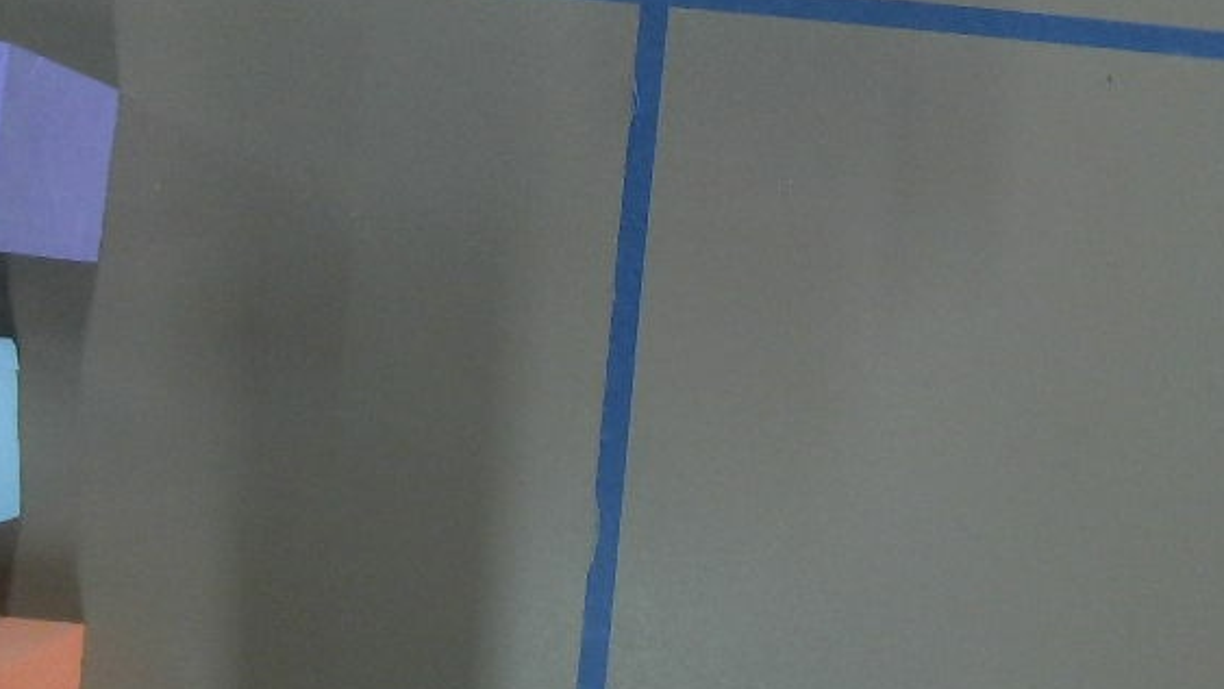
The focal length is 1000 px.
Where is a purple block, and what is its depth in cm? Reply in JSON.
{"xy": [53, 116], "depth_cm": 31.6}
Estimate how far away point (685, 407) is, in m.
0.359
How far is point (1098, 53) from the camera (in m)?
0.361
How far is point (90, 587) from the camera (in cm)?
35.3
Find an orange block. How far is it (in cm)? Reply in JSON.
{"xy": [33, 650], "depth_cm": 32.7}
